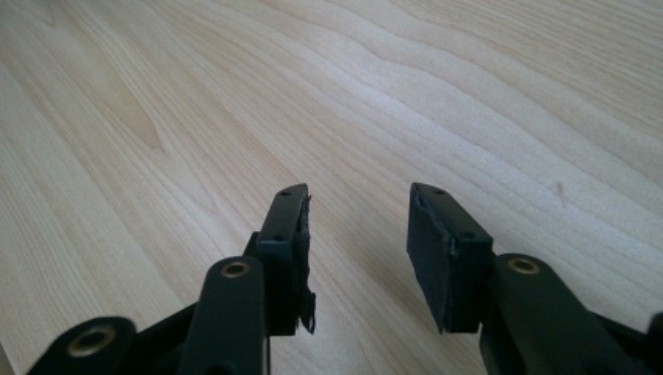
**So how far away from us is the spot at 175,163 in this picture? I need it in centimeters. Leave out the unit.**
17.2

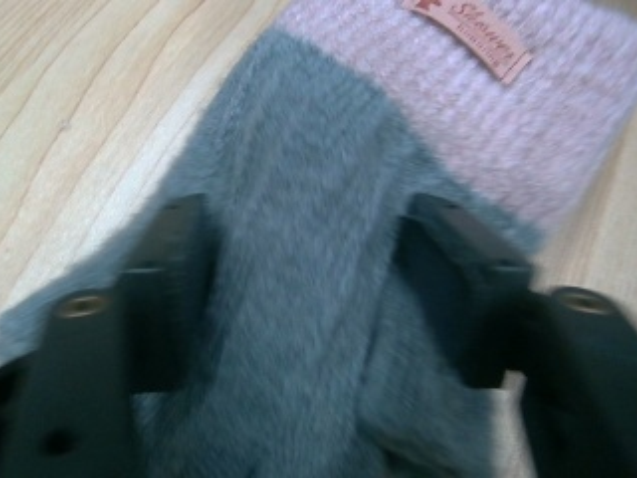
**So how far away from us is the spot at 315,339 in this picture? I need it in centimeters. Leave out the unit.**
8.9

